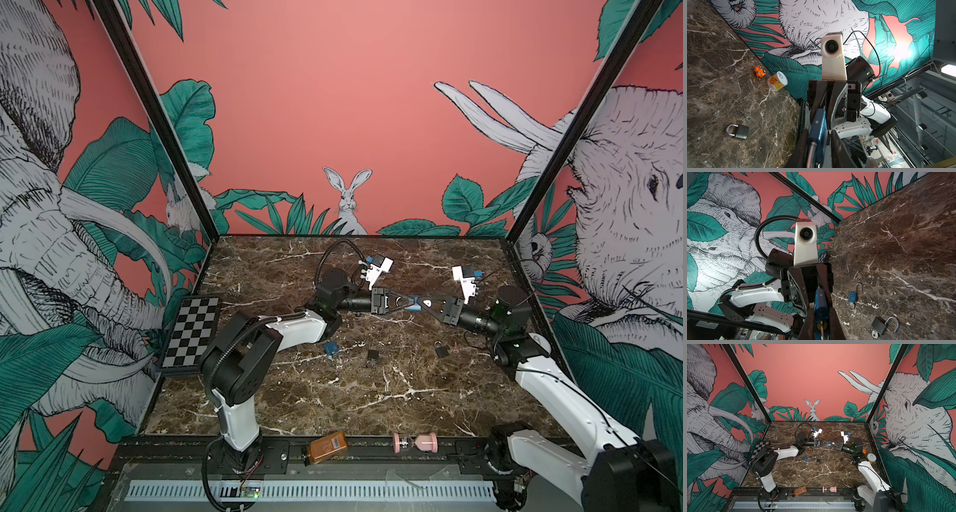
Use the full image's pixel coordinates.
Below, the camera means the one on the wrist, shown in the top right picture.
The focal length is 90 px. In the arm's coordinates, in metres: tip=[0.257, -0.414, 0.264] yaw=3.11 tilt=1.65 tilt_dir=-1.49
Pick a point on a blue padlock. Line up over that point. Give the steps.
Blue padlock: at (818, 126)
Where the gripper would land: (817, 135)
Error right in the image ≈ -0.010 m
Error up in the image ≈ -0.002 m
Image right, in the arm's axes = (cos(yaw), sin(yaw)) = (cos(3.11), sin(3.11)) = (-1.000, 0.032)
Image up, in the arm's axes = (-sin(yaw), cos(yaw)) = (-0.032, -1.000)
Move = error right × image right + error up × image up = -0.010 × (-1.000, 0.032) + (-0.002) × (-0.032, -1.000) = (0.010, 0.002) m
Goal = tip + move = (0.257, -0.414) + (0.010, 0.002) = (0.267, -0.412) m
Length of the move = √(0.010² + 0.002²) = 0.010 m
Already lined up (within 0.02 m)? 0.010 < 0.02, so yes
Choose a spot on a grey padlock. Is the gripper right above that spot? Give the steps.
Grey padlock: at (739, 131)
Where the gripper would land: (817, 135)
Error right in the image ≈ -0.018 m
Error up in the image ≈ 0.122 m
Image right, in the arm's axes = (cos(yaw), sin(yaw)) = (cos(3.11), sin(3.11)) = (-1.000, 0.032)
Image up, in the arm's axes = (-sin(yaw), cos(yaw)) = (-0.032, -1.000)
Move = error right × image right + error up × image up = -0.018 × (-1.000, 0.032) + 0.122 × (-0.032, -1.000) = (0.014, -0.123) m
Goal = tip + move = (0.257, -0.414) + (0.014, -0.123) = (0.271, -0.537) m
Length of the move = √(0.014² + (-0.123)²) = 0.124 m
Lined up (within 0.02 m)? 0.124 ≥ 0.02, so no
